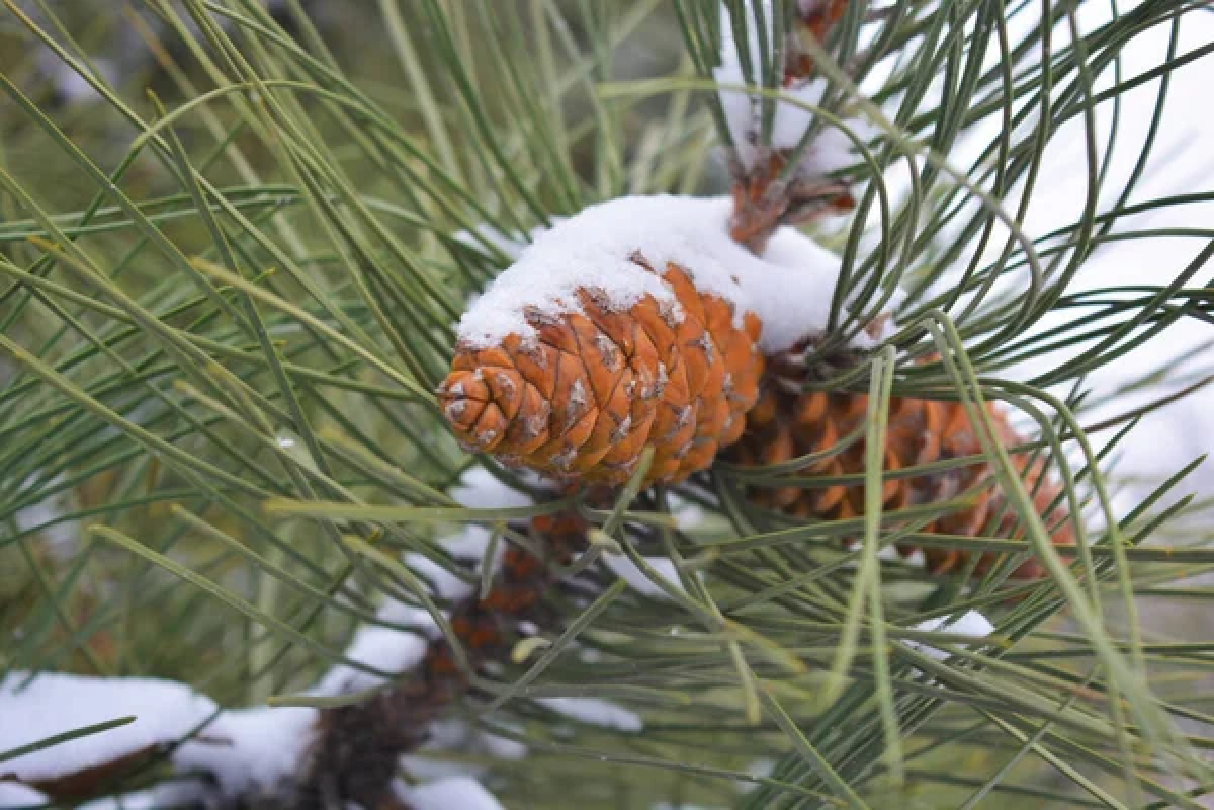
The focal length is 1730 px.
Depth reading at the pine cone located at column 903, row 450?
[1] 0.514 metres
[2] 0.331 metres
Answer: 2
